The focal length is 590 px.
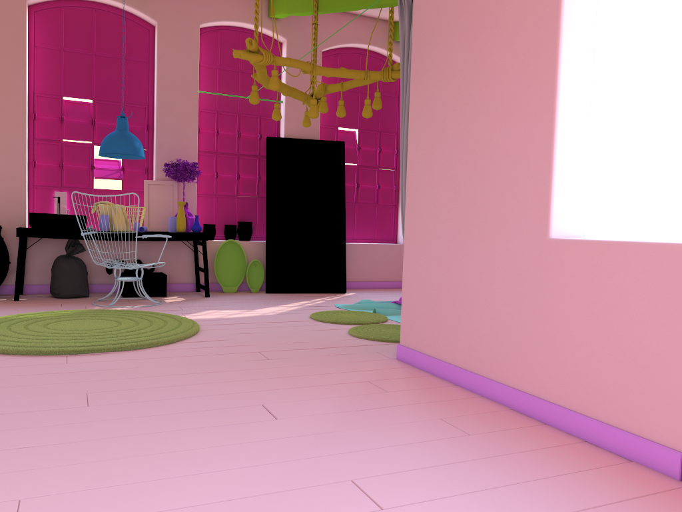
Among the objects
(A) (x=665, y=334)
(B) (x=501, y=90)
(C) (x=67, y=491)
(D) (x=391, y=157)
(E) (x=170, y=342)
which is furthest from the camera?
(D) (x=391, y=157)

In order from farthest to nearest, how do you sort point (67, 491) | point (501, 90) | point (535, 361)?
point (501, 90) > point (535, 361) > point (67, 491)

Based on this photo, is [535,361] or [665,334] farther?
[535,361]

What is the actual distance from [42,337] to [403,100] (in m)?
3.22

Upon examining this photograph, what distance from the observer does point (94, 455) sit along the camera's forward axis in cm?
238

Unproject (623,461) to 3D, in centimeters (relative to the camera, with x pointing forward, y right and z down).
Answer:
(250, 119, 84)

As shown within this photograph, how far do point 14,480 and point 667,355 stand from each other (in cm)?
253

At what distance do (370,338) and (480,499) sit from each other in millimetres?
2917

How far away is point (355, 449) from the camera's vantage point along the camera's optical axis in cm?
253

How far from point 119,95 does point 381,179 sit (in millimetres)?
4031

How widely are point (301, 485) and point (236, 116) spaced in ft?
23.0

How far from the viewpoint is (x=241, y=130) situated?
8.45m

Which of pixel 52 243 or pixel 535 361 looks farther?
pixel 52 243

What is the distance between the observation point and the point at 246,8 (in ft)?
26.7

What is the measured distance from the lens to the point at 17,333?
4566 mm

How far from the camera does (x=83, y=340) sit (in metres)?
4.33

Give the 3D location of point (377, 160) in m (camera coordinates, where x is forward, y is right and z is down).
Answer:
(9.38, 0.58, -1.63)

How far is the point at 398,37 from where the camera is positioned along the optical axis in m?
8.96

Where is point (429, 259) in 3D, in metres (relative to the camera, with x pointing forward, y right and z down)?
(3.94, 0.59, -0.03)

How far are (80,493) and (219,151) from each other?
6.78 meters

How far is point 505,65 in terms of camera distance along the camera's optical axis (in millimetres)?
3263

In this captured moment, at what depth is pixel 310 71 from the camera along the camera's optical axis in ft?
17.9

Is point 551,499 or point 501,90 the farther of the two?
point 501,90
